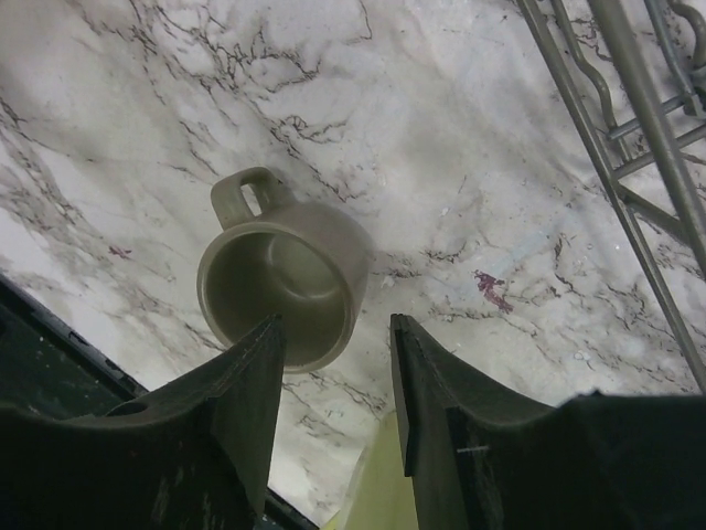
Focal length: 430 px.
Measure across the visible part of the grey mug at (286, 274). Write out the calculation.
Physical span ≈ 6.2 cm
Opposite edges: (212, 243), (360, 305)
Span in pixels = √((360 − 212)² + (305 − 243)²) = 160 px
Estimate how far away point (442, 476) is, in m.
0.068
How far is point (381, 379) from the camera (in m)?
0.241
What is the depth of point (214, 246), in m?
0.167
